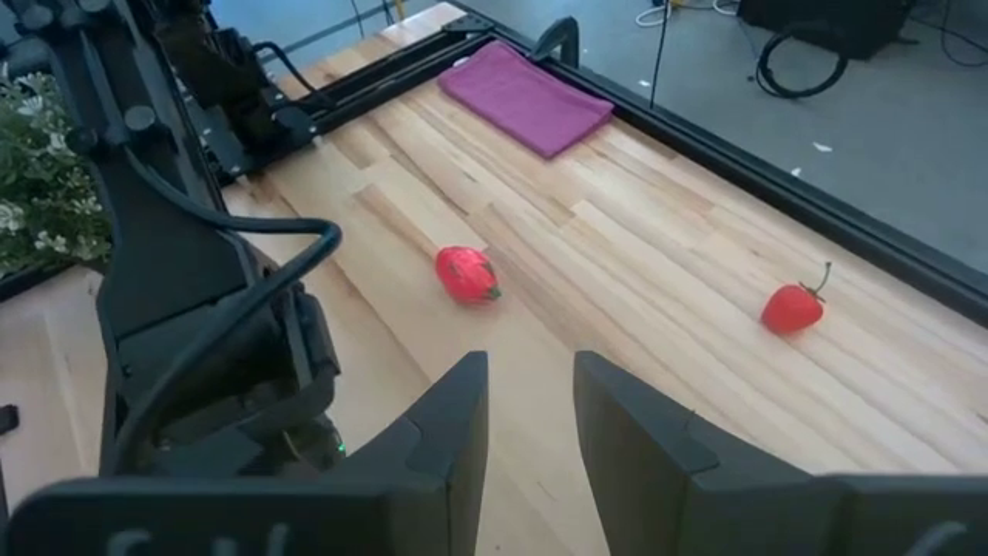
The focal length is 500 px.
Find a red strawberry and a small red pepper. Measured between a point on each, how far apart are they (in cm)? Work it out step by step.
Red strawberry: pixel (794, 308), depth ~ 42.3 cm
Small red pepper: pixel (465, 269), depth ~ 46.0 cm
Offset in the image plane ~ 28.4 cm
Depth offset = 46.0 - 42.3 = 3.7 cm
Distance = sqrt(offset in the image plane**2 + depth offset**2) = sqrt(28.4**2 + 3.7**2) = 28.6 cm
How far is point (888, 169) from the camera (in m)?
1.69
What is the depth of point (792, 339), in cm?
43.5
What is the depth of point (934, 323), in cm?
43.2
